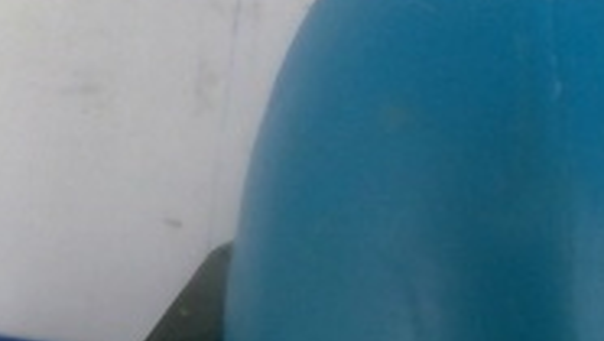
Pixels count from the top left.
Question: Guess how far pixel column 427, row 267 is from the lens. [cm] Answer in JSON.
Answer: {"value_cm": 6.7}

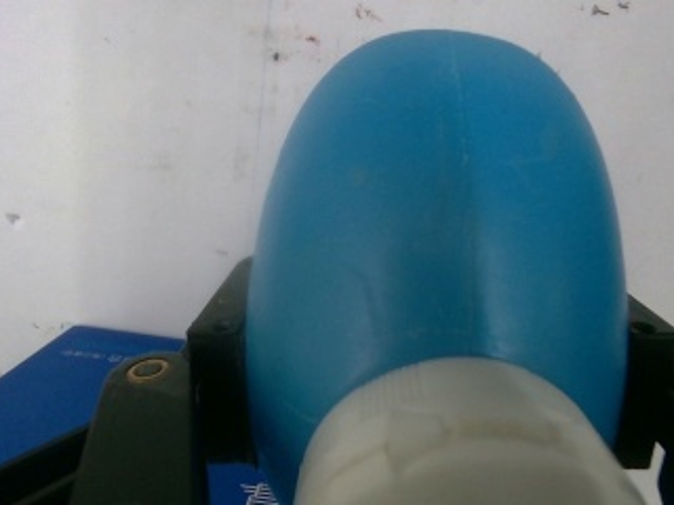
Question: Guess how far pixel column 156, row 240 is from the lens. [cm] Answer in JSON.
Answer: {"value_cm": 22.7}

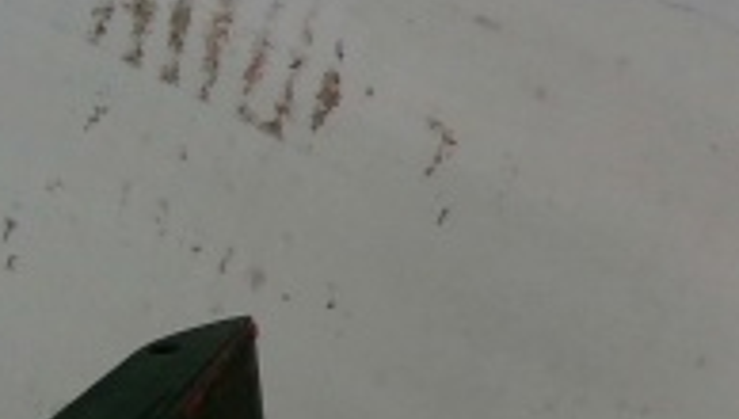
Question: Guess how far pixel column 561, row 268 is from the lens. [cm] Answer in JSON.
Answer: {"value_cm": 22.0}

